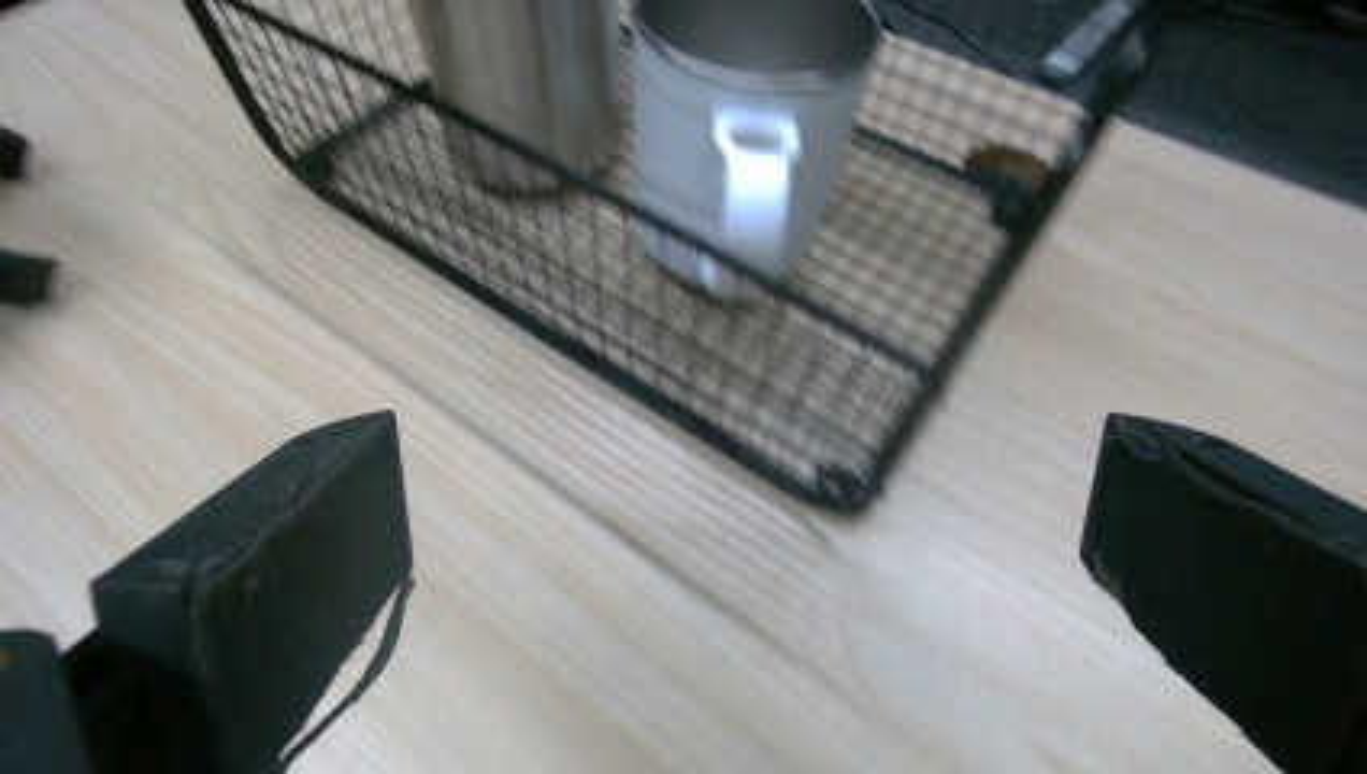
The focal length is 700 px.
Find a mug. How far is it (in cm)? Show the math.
Pixel: (752, 66)
Edges: (636, 140), (846, 140)
Size in pixels = 846 - 636 = 210 px
Real size ~ 7.5 cm
Depth = focal length * real size / size in pixels = 700 * 7.5 / 210 = 25.0 cm
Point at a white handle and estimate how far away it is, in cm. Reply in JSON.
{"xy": [756, 137], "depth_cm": 22.1}
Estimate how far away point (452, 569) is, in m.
0.243
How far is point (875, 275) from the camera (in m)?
0.324
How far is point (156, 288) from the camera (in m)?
0.310
